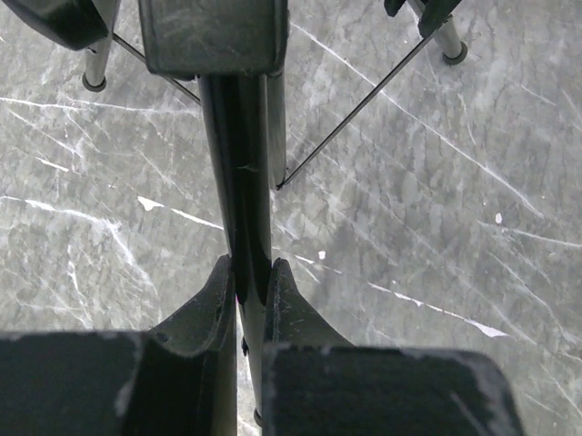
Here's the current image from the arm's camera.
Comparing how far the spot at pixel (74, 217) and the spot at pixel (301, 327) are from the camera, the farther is the spot at pixel (74, 217).
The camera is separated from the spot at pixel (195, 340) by 7.4 centimeters.
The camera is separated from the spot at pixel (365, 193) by 33.1 centimeters.
